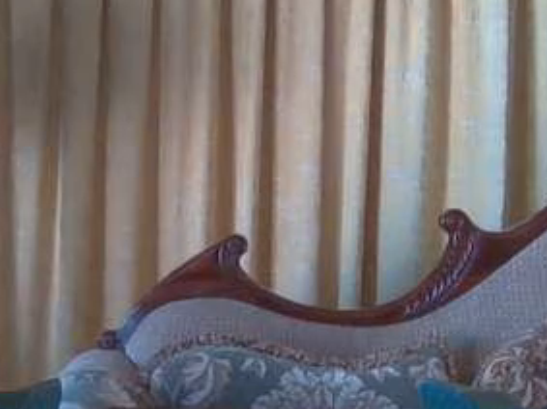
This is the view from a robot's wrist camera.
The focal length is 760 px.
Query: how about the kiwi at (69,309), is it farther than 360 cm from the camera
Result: The camera can't see the kiwi from here.
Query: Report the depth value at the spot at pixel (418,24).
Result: around 248 cm
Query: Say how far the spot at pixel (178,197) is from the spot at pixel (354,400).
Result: around 105 cm
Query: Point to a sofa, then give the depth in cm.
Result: (491,344), 188 cm
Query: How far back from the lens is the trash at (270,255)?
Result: I can't tell, because I don't see any trash.
